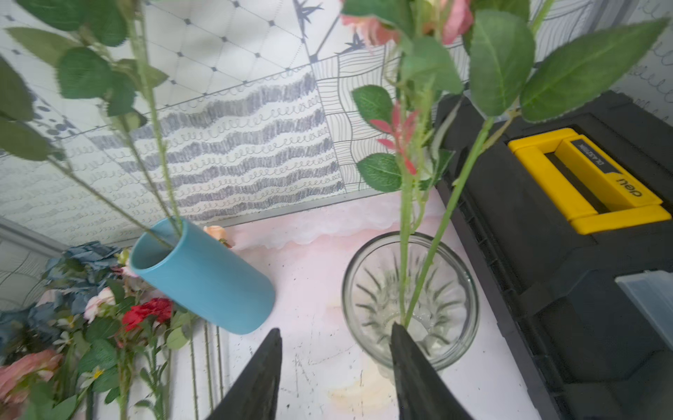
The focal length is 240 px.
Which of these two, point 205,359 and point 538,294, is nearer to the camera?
point 538,294

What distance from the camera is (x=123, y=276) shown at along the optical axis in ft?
1.568

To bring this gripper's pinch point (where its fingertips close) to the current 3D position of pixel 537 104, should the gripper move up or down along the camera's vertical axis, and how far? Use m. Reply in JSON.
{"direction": "up", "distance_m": 0.101}

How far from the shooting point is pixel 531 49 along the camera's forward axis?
0.122 m

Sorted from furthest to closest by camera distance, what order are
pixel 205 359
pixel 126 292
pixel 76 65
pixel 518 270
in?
1. pixel 126 292
2. pixel 205 359
3. pixel 518 270
4. pixel 76 65

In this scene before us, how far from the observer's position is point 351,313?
0.180 m

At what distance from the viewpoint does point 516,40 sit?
11.9cm

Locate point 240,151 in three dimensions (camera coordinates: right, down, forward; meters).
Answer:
(-0.178, -0.097, 0.450)

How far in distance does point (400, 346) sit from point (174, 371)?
1.570 feet

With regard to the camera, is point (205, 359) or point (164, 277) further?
point (205, 359)

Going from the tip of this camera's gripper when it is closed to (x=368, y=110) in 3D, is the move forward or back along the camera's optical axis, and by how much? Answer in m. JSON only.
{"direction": "forward", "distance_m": 0.060}

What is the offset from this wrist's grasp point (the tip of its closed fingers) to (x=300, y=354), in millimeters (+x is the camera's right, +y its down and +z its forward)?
(-52, 166, 271)

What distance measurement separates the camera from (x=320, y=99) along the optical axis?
0.386m

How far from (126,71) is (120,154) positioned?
1.072 ft

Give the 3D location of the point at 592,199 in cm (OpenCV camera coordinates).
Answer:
(25.8, -0.5, 23.4)

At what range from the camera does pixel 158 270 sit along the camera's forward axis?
0.249 metres

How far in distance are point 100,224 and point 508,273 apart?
845 mm

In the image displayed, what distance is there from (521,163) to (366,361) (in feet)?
1.014

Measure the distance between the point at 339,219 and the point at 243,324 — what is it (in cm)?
25.0

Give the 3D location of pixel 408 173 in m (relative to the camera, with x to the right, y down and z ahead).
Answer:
(0.051, -0.020, 0.161)

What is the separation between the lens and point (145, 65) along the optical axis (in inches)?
8.21

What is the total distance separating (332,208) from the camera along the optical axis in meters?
0.519

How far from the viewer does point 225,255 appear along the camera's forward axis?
1.055ft

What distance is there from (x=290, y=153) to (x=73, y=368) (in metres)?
0.532

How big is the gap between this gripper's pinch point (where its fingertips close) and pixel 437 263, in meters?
0.133

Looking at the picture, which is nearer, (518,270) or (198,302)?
(518,270)

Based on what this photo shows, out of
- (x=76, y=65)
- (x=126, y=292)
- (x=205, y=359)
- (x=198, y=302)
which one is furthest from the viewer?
(x=126, y=292)
